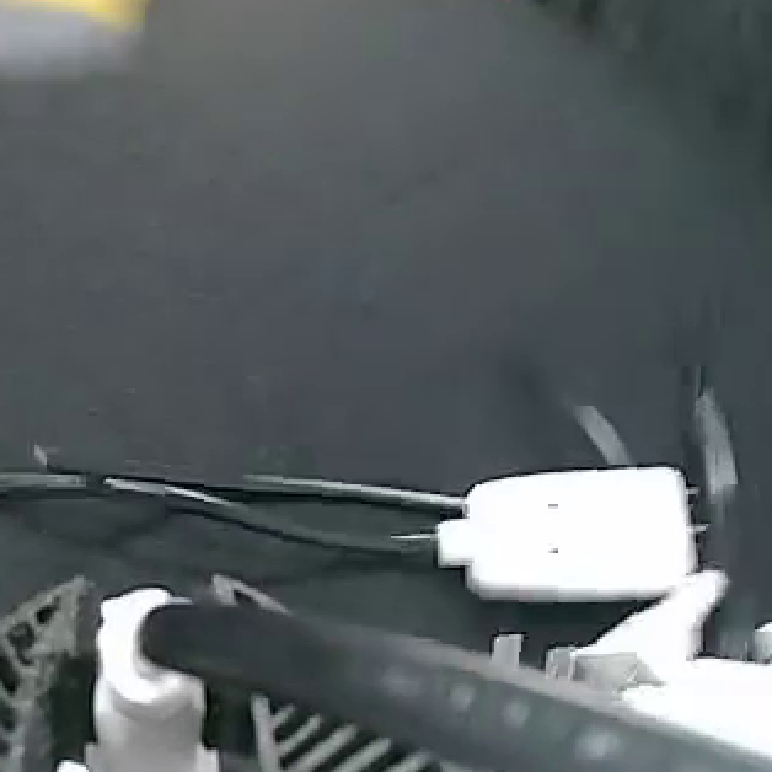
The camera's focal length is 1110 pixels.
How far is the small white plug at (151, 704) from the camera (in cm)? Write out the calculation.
Actual span ≈ 1.2 cm
Opposite edges: (91, 715), (205, 696)
Apparent span = √((205 − 91)² + (715 − 696)²) = 116 px
Distance from the camera = focal length × actual span / apparent span = 1110 × 1.2 / 116 = 11.5 cm
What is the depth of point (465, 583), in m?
0.293
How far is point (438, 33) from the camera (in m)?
0.500
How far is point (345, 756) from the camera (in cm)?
9.9
